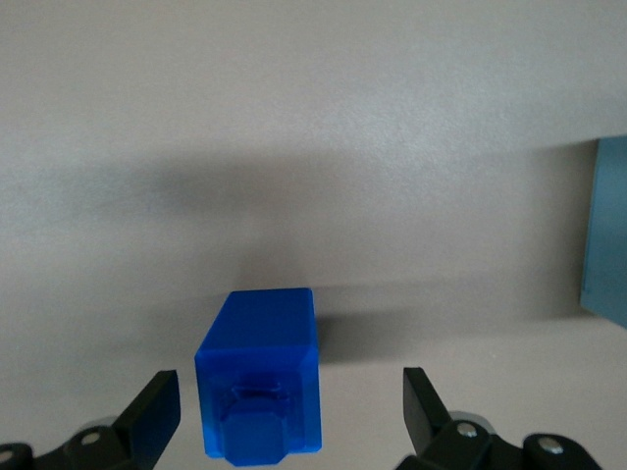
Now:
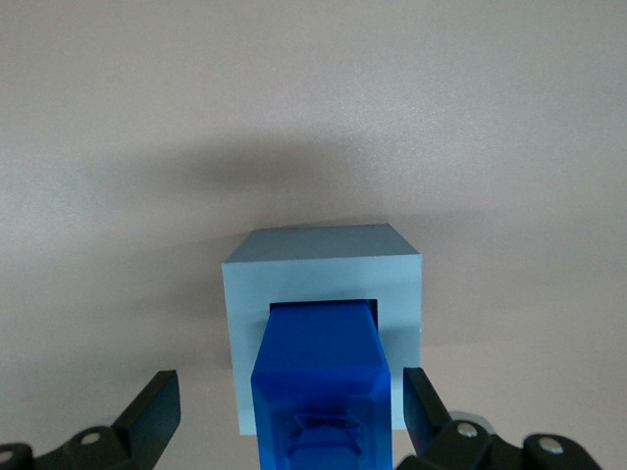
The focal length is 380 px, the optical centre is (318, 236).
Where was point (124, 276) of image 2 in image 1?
[418, 201]
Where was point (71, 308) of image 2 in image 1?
[339, 242]
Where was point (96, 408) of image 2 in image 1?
[346, 378]
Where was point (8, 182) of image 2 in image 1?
[289, 66]
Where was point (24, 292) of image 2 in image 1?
[281, 218]
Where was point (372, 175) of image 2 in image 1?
out of view
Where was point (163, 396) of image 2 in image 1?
on the gripper
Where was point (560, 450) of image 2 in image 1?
on the gripper
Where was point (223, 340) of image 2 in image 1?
[527, 292]
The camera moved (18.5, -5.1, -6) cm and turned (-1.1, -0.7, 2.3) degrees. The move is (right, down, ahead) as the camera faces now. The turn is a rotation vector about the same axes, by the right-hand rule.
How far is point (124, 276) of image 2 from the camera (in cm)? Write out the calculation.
Same point in image 1: (418, 201)
Lens distortion: small
Without the rotation = (418, 201) rotated by (1.1, 0.7, -2.3) degrees = (422, 189)
Shift in x = 422 - 124 = 298 px
Pixels from centre = 422 - 318 = 104 px
Depth = (focal length × move right - pixels from centre × move ahead) / shift = (380 × 18.5 - 104 × (-6)) / 298 = (7030 - (-624)) / 298 = 7654 / 298 = 25.7 cm
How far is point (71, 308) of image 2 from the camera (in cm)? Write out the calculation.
Same point in image 1: (339, 242)
Lens distortion: small
Without the rotation = (339, 242) rotated by (1.1, 0.7, -2.3) degrees = (344, 234)
Shift in x = 344 - 71 = 273 px
Pixels from centre = 344 - 318 = 26 px
Depth = (focal length × move right - pixels from centre × move ahead) / shift = (380 × 18.5 - 26 × (-6)) / 273 = (7030 - (-156)) / 273 = 7186 / 273 = 26.3 cm
